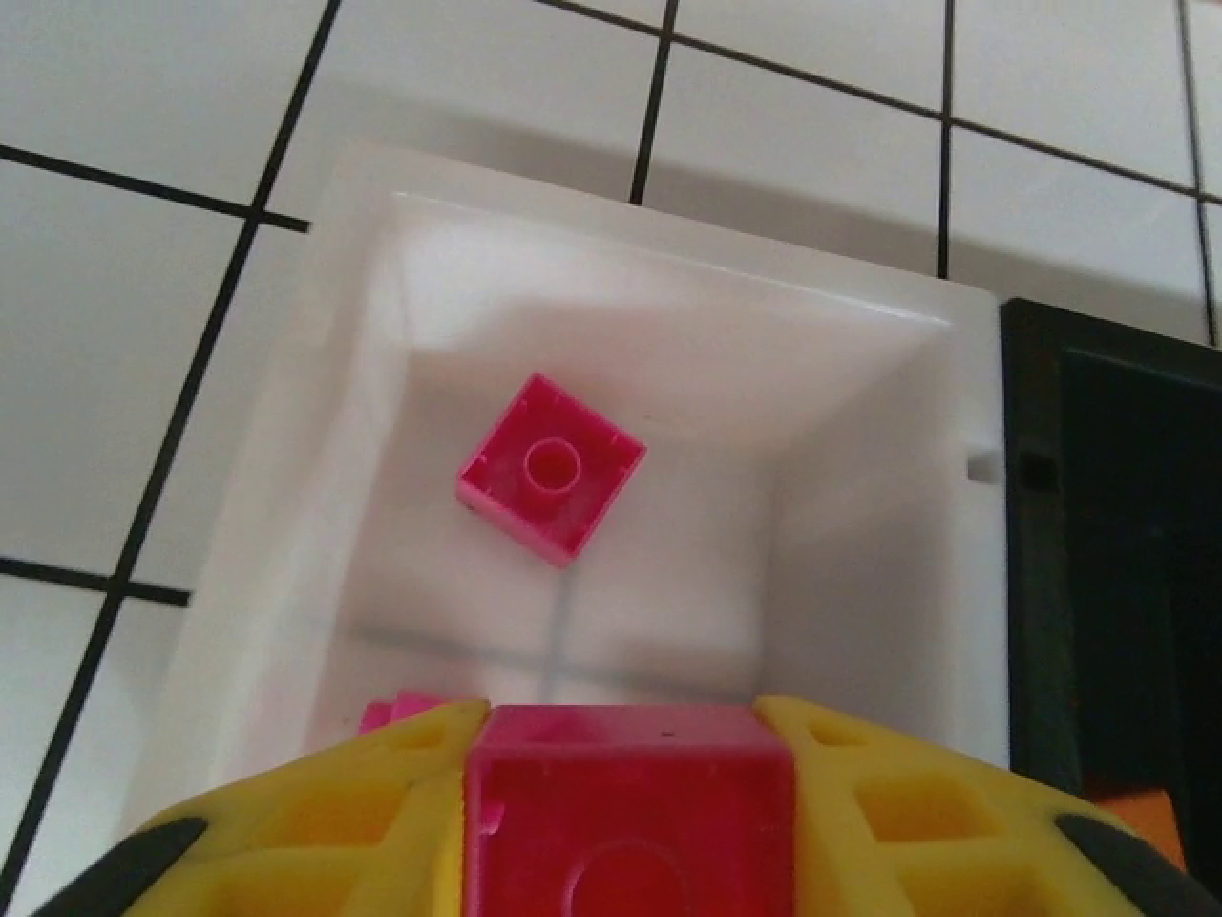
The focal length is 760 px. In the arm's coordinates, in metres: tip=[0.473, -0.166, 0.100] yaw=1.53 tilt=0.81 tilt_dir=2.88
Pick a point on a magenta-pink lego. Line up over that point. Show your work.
Magenta-pink lego: pixel (631, 774)
Spot straight below the gripper: (618, 738)
Gap right in the image ≈ -0.004 m
Gap up in the image ≈ -0.003 m
Image right, in the arm's axes = (cos(yaw), sin(yaw)) = (cos(1.53), sin(1.53)) = (0.041, 0.999)
Image up, in the arm's axes = (-sin(yaw), cos(yaw)) = (-0.999, 0.041)
Move = gap right * image right + gap up * image up = -0.004 * (0.041, 0.999) + (-0.003) * (-0.999, 0.041) = (0.003, -0.004) m
New position = tip + move = (0.473, -0.166) + (0.003, -0.004) = (0.476, -0.170) m
Length of the move = sqrt(0.003^2 + (-0.004)^2) = 0.005 m
Lined up before moving (within 0.02 m)? 0.005 < 0.02, so yes
